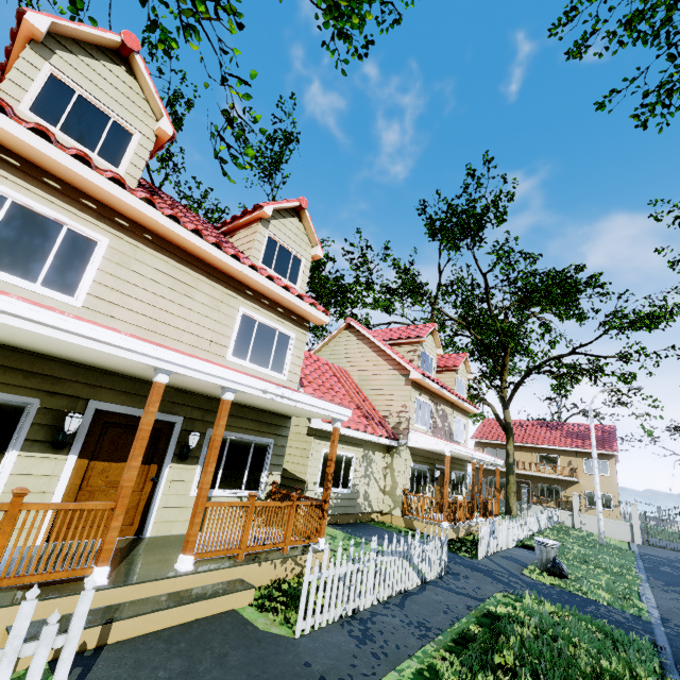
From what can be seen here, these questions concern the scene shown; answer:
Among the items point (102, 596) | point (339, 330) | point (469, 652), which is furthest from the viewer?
point (339, 330)

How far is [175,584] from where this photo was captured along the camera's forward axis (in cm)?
488

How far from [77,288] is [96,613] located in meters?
4.86

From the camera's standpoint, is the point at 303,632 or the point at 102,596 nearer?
the point at 102,596

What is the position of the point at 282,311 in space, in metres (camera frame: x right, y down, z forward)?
(-1.64, -0.80, 9.62)

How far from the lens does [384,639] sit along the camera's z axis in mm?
5039

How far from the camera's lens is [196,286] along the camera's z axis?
763cm

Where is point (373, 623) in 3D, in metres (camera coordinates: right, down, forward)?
(0.54, 4.56, 5.48)

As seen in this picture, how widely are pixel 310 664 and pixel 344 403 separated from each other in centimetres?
979

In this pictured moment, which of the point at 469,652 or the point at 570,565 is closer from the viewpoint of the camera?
the point at 469,652

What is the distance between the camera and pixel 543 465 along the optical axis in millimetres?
33094

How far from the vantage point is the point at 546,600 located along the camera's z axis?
7973 millimetres

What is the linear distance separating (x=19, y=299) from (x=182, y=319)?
3545 millimetres

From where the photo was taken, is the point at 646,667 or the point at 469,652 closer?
the point at 469,652

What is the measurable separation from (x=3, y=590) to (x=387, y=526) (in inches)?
468

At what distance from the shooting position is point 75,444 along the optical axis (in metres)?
5.68

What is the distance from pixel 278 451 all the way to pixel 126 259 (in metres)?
5.76

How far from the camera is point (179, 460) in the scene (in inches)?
276

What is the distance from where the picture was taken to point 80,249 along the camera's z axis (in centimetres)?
602

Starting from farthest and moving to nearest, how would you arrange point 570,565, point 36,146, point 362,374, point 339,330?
point 339,330
point 362,374
point 570,565
point 36,146

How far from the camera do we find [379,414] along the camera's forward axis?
15.8m

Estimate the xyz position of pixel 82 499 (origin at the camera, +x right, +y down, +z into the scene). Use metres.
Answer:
(-4.37, 2.71, 5.76)

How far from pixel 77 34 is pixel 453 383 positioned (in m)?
19.7
